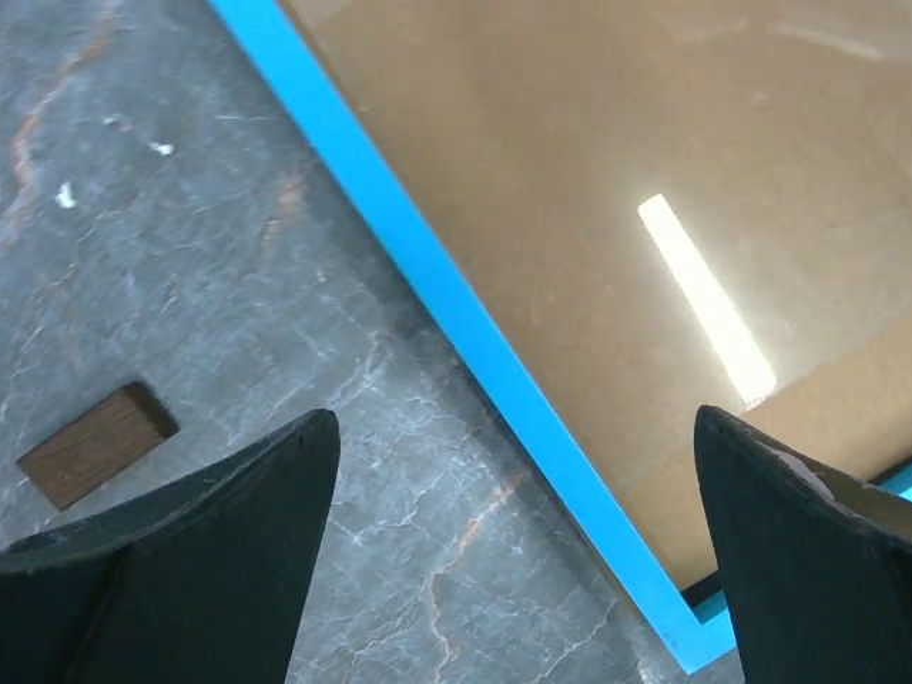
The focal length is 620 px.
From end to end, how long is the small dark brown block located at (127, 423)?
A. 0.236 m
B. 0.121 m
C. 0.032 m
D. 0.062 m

D

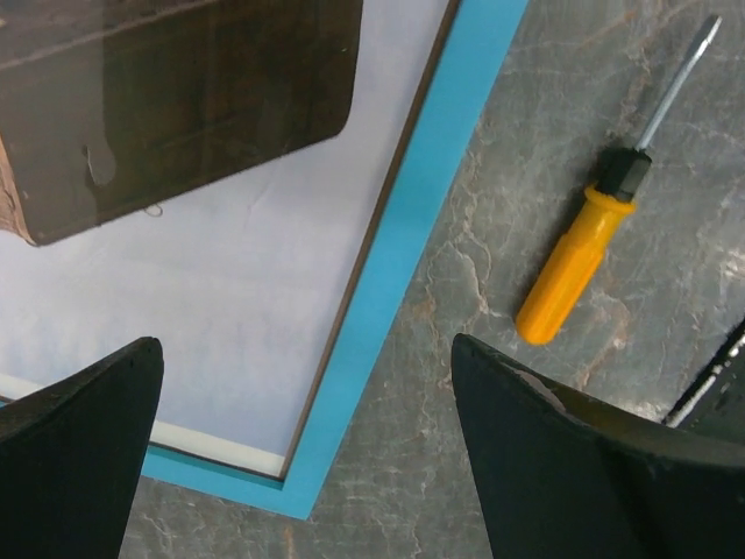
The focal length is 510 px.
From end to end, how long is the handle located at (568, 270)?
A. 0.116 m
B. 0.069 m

B

